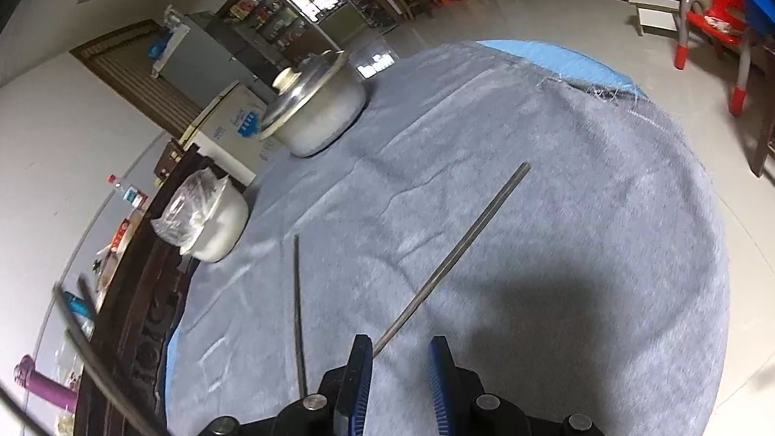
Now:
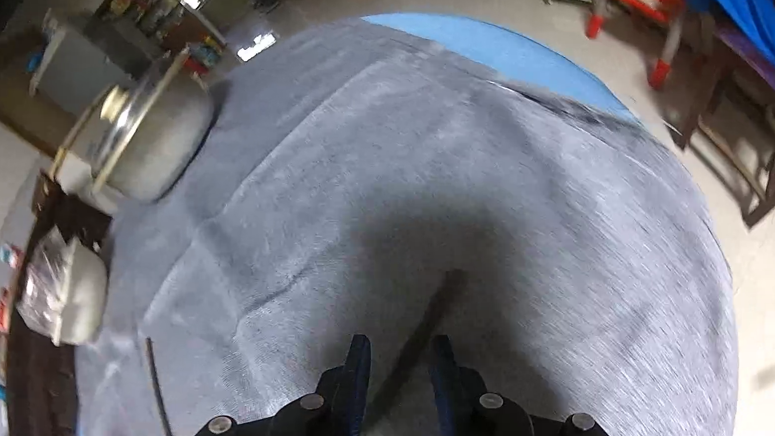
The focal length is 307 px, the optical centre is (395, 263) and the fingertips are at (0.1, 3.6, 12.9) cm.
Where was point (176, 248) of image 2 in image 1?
[335, 177]
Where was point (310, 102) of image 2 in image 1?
[446, 92]
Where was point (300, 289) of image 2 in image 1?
[436, 181]
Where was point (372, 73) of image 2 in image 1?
[486, 76]
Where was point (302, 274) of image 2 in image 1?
[438, 174]
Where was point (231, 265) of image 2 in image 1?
[386, 177]
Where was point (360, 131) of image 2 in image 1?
[479, 107]
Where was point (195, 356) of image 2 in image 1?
[343, 235]
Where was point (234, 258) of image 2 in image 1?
[389, 173]
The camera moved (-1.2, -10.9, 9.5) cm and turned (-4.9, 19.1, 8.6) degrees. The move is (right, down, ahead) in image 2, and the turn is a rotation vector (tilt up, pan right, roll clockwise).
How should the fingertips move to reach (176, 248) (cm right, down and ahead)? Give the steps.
Same point in image 1: (335, 177)
Lens distortion: significant, but it mostly cancels in the depth
With the camera's turn undone = (335, 177) rotated by (4.9, -19.1, -8.6) degrees = (195, 153)
Disparity in y = 153 - 248 = -95 px
Pixels from centre = 153 - 263 = -110 px
Depth = (focal length · move down - pixels from centre · move ahead) / disparity = (307 · (-10.9) - (-110) · 9.5) / (-95) = (-3346.3 - (-1045)) / (-95) = -2301.3 / (-95) = 24.2 cm
Right of the camera ≈ -21.2 cm
Down from the camera ≈ -1.5 cm
Offset = (right, down, depth) - fingertips = (-21.2, -1.5, 24.2) - (0.1, 3.6, 12.9) = (-21.3, -5.1, 11.3) cm
Would the fingertips close on that exact spot? no
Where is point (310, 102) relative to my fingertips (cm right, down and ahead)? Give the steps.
Same point in image 1: (446, 92)
Lens distortion: too large to triangulate
Estimated depth ≈ 22.1 cm
Right of the camera ≈ -7.0 cm
Down from the camera ≈ -13.3 cm
Offset = (right, down, depth) - fingertips = (-7.0, -13.3, 22.1) - (0.1, 3.6, 12.9) = (-7.1, -16.9, 9.2) cm
Would the fingertips close on that exact spot? no
